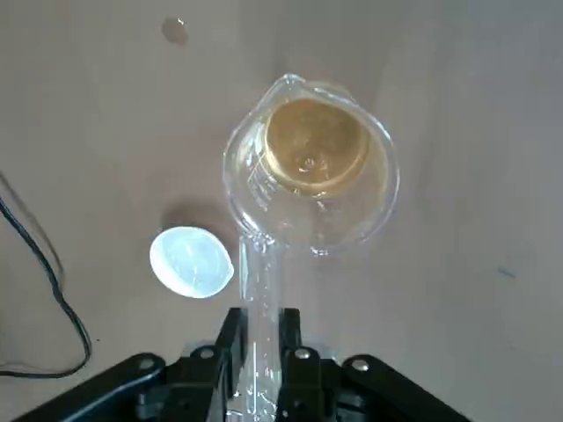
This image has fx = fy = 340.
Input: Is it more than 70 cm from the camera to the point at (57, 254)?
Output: no
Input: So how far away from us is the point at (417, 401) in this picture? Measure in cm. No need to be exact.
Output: 9 cm
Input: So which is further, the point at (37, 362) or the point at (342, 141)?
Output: the point at (37, 362)
